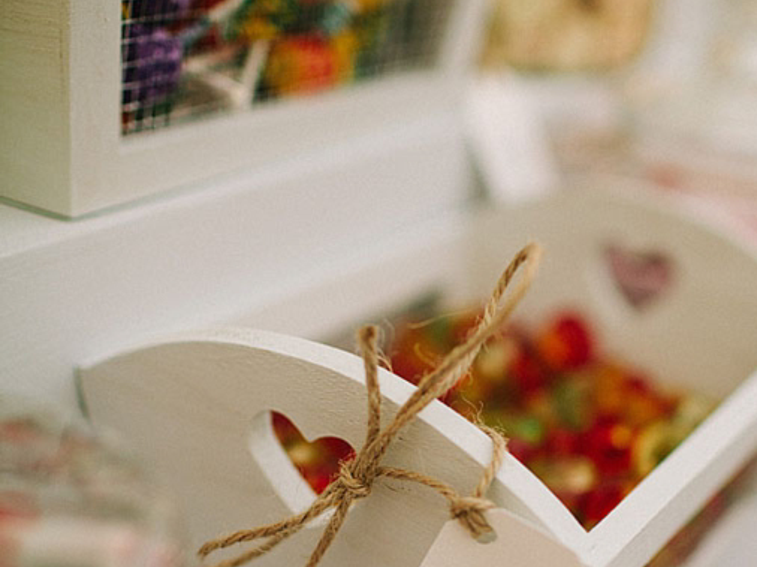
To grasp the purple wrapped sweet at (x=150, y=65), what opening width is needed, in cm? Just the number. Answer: 2.8
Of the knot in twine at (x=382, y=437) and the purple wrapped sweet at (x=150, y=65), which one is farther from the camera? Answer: purple wrapped sweet
